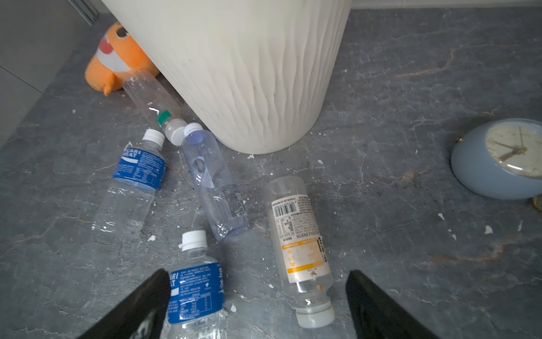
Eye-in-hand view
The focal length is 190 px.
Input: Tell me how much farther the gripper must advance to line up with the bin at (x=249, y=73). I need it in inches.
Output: 4.6
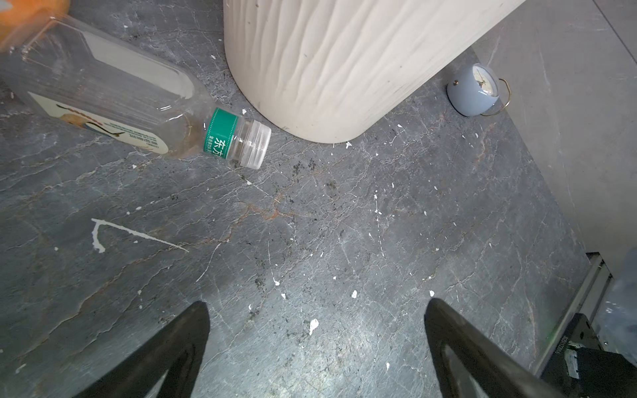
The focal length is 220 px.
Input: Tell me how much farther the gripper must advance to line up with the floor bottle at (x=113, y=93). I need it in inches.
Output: 4.0
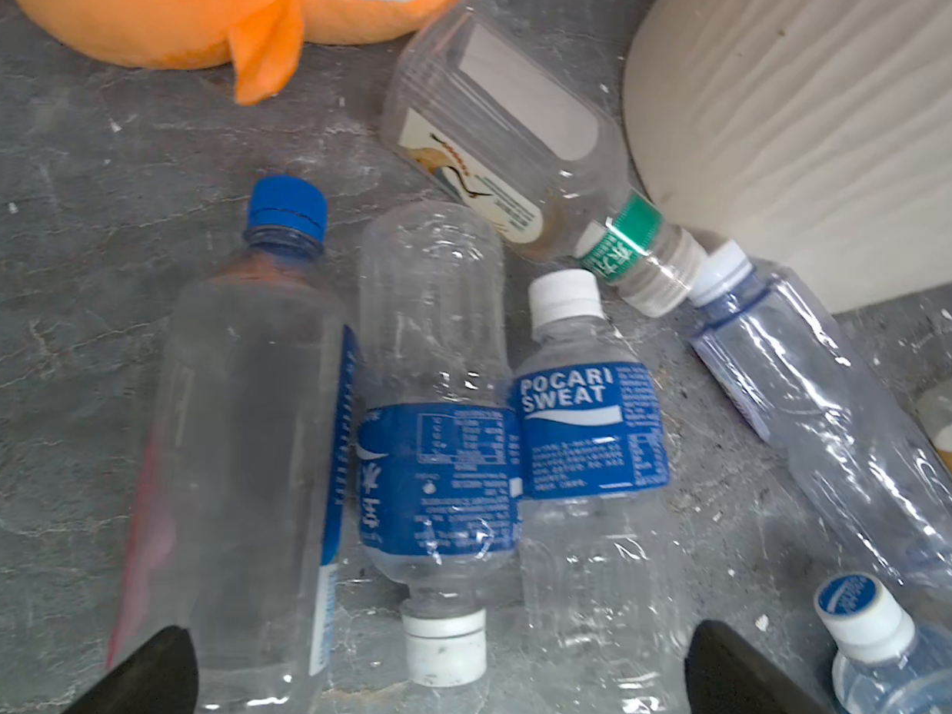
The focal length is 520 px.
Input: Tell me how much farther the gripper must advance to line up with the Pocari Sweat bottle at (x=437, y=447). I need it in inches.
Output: 3.3
